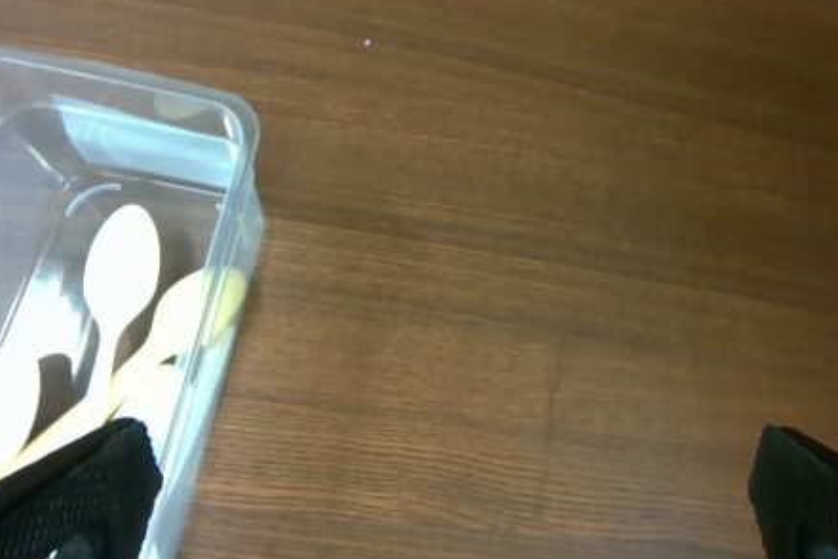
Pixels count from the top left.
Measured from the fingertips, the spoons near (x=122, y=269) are 27.6 cm away.
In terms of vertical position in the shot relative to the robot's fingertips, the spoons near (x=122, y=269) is further up.
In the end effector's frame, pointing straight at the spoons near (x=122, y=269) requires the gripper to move down.
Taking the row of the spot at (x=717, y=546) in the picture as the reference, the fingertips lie above it.
